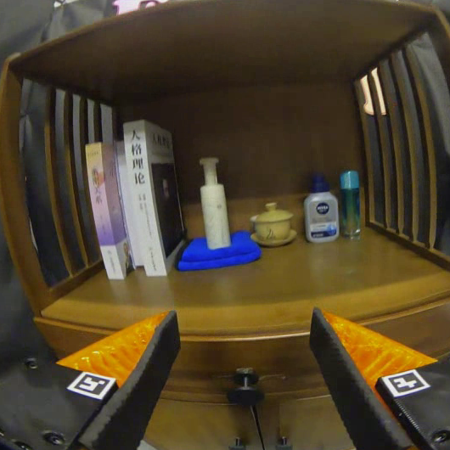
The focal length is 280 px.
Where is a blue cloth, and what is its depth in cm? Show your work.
Pixel: (198, 259)
Edge pixels: (179, 257), (257, 245)
Size in the image = sqrt((257 - 179)^2 + (257 - 245)^2) = 79 px
True size ≈ 12.6 cm
Depth = focal length * true size / size in the image = 280 * 12.6 / 79 = 44.7 cm
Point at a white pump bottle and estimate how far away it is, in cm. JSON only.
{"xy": [213, 197], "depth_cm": 47.1}
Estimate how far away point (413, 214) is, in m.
0.38
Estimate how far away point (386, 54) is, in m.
0.35
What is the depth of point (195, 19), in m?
0.24
